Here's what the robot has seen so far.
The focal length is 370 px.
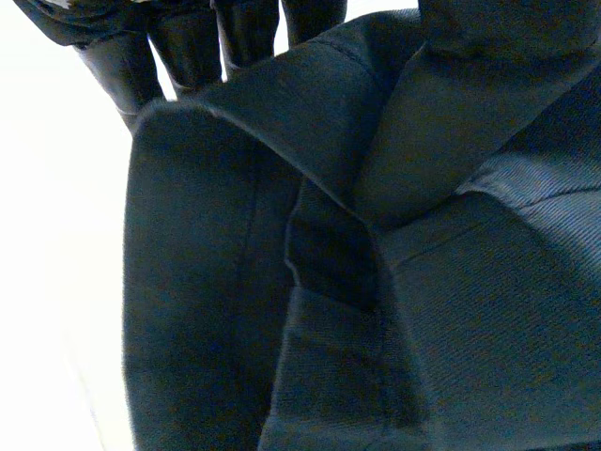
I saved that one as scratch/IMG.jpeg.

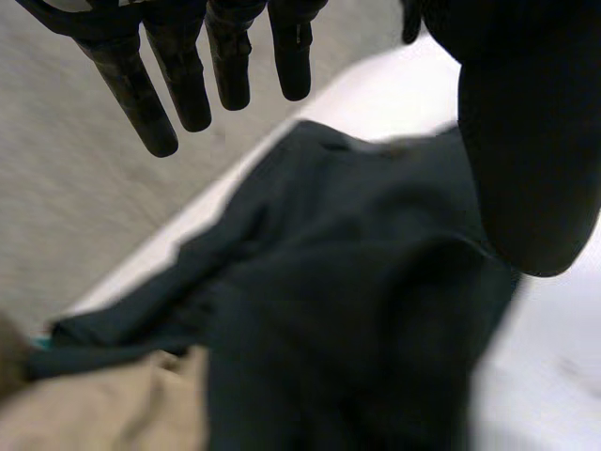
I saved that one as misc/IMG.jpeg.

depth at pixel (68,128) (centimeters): 59.6
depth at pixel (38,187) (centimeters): 58.2
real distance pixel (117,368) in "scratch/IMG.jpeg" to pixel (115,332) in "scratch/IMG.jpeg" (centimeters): 6.5
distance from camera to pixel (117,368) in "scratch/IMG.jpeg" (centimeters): 65.2
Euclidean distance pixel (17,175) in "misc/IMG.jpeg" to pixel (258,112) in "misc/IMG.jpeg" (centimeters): 45.5
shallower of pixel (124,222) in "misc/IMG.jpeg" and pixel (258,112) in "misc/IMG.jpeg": pixel (124,222) in "misc/IMG.jpeg"
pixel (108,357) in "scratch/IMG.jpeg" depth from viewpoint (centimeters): 65.1
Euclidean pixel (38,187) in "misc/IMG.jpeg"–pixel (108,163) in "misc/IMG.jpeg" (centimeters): 11.0
